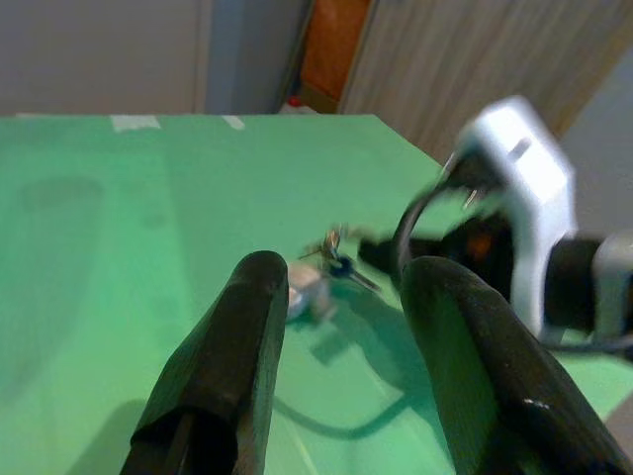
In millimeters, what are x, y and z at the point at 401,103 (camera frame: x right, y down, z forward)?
(180, -302, 897)

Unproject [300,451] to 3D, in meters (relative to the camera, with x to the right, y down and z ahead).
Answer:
(-0.010, 0.107, 0.202)

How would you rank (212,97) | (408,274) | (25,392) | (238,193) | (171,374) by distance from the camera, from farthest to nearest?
(212,97)
(238,193)
(25,392)
(408,274)
(171,374)

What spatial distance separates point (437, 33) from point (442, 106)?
145mm

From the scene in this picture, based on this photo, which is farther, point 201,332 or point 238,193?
point 238,193

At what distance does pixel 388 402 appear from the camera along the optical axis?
23.6 centimetres

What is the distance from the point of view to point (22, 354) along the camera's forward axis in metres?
0.196

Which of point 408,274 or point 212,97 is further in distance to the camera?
point 212,97

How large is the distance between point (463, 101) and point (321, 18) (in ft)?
1.417

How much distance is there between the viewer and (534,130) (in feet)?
0.518

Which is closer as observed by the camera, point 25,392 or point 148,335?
point 25,392

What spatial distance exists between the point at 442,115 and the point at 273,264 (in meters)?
0.861

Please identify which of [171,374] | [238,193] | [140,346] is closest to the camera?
[171,374]

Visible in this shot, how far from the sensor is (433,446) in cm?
22.4

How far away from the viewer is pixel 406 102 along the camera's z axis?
2.920 ft

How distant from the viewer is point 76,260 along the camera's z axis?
0.247 metres

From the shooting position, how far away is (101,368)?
201 millimetres

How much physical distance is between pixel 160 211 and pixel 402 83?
0.727 metres

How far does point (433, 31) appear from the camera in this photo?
823 millimetres

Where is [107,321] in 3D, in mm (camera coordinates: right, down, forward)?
(-118, 46, 222)

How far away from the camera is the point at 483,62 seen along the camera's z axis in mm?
796

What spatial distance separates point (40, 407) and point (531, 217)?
0.227 meters

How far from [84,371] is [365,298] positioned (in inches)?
6.99
